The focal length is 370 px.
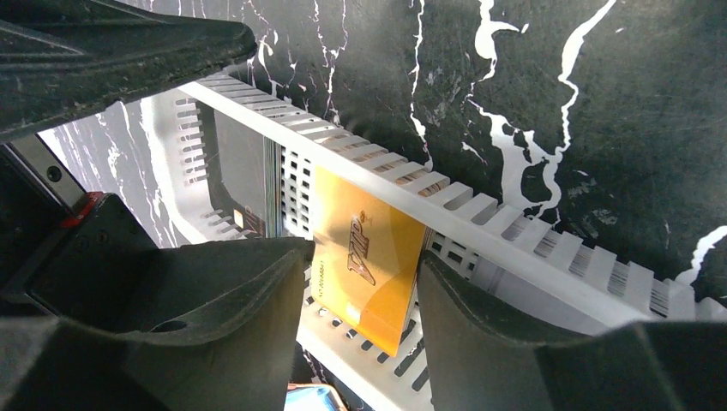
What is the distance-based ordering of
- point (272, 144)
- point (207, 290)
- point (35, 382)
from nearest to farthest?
1. point (35, 382)
2. point (207, 290)
3. point (272, 144)

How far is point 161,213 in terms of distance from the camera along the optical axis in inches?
14.95

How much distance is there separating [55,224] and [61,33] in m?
0.08

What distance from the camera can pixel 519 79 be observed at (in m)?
0.11

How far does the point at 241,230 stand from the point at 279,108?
0.09 metres

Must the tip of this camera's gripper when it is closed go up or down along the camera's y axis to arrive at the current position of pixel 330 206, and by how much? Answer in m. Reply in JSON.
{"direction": "up", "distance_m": 0.020}

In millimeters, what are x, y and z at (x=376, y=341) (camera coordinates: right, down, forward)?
(6, 61, 173)

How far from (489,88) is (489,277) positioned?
0.205 feet

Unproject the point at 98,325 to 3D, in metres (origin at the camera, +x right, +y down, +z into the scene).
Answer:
(-0.105, 0.046, 0.145)

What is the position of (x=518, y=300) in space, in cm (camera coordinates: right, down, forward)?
(4.9, 2.9, 11.7)

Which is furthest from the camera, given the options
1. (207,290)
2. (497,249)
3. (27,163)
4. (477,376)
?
(207,290)

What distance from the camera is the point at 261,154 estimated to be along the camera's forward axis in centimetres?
20.1

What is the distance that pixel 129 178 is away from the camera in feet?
1.33

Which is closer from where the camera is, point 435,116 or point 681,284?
point 681,284

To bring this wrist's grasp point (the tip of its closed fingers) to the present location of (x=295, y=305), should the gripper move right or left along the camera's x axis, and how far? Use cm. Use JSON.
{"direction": "left", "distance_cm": 2.2}

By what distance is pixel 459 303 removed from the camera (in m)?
0.09

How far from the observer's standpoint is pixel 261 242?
17.2 cm

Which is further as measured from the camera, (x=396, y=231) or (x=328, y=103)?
(x=328, y=103)

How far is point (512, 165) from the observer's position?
4.90 inches

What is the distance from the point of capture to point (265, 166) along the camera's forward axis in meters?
0.20

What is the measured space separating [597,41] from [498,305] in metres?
0.07

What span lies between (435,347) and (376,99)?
96 millimetres

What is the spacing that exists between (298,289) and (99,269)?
84mm

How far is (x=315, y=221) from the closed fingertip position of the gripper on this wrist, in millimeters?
34

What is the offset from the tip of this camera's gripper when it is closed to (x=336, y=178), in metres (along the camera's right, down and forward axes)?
(-0.009, -0.032, 0.003)

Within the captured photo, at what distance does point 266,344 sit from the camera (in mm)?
93

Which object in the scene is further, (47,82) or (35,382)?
(47,82)
